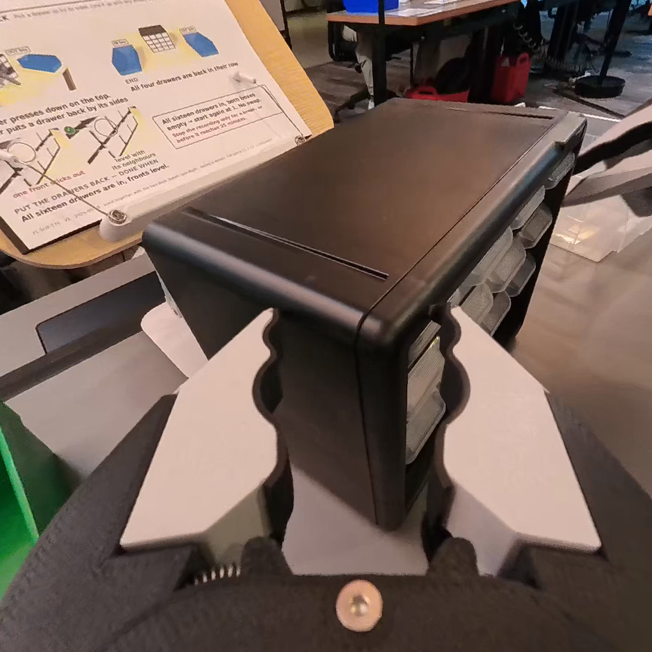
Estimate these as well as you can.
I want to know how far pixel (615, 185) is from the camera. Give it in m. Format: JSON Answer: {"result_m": 0.271}
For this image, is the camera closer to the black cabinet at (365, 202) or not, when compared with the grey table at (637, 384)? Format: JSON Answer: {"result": true}
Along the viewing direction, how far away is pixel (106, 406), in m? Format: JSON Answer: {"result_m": 0.408}
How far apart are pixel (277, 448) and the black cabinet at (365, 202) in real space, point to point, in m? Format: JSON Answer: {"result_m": 0.155}
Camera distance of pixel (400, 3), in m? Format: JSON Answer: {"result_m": 2.481}
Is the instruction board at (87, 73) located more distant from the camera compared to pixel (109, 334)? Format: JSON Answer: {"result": false}
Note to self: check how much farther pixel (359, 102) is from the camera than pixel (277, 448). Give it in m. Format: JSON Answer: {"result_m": 3.431}
